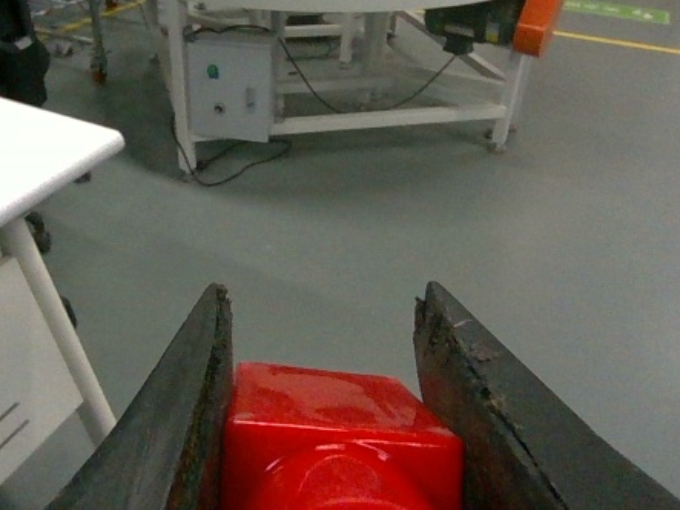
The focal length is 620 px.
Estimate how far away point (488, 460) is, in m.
0.074
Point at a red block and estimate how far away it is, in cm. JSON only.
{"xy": [336, 440], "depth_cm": 7.5}
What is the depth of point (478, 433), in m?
0.076
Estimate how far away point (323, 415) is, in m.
0.078
